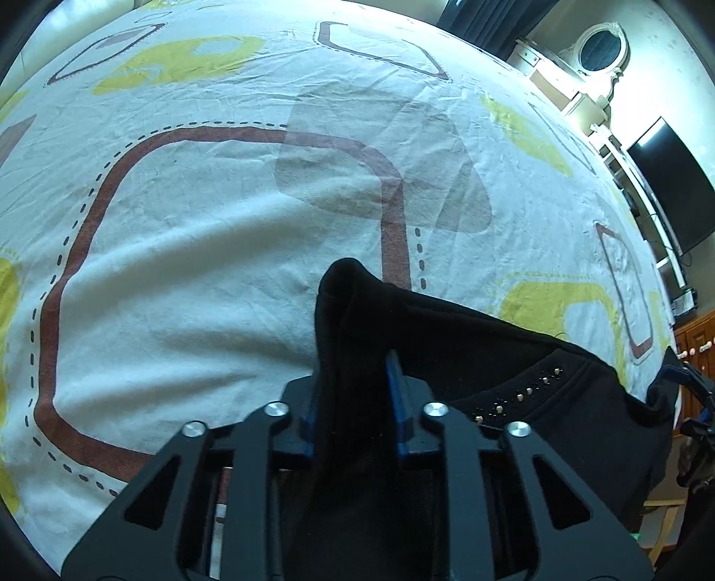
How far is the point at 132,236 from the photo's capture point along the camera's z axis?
10.8 centimetres

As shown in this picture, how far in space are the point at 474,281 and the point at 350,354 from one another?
0.10 metres

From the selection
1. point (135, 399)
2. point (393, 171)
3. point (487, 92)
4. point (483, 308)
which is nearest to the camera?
point (135, 399)

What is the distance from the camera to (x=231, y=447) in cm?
6.2

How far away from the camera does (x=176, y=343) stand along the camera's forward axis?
0.10m

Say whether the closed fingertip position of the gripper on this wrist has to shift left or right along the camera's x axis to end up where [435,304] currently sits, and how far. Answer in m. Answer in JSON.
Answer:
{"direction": "right", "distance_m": 0.036}

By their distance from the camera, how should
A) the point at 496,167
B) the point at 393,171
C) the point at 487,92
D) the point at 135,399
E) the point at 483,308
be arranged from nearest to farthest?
the point at 135,399
the point at 483,308
the point at 393,171
the point at 496,167
the point at 487,92

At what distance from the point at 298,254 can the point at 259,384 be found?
0.06m

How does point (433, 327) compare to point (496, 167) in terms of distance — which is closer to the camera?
point (433, 327)

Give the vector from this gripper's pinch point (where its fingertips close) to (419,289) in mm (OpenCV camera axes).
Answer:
(34, -35, 16)

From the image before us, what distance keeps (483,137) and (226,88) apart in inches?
10.96

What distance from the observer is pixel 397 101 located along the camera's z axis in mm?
236

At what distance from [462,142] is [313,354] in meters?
0.25

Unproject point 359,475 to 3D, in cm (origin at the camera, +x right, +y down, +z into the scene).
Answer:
(0.1, 7.9, 9.9)

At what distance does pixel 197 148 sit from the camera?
14.3 cm

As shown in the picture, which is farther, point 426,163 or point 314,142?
point 426,163

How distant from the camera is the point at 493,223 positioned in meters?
0.19

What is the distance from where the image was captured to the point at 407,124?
0.716 feet

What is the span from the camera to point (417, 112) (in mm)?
237

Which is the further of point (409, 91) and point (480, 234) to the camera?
point (409, 91)

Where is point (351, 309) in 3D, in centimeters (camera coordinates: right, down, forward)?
(-0.2, 0.7, 10.1)

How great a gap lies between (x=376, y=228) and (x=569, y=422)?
180 millimetres

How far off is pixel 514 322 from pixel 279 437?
0.16m

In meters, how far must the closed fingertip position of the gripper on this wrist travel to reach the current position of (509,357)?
0.09

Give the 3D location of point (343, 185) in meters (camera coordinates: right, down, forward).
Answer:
(-0.008, -0.064, 0.161)

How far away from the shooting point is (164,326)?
100mm

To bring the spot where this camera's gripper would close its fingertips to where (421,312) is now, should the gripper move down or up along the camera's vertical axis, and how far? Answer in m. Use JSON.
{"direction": "up", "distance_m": 0.025}
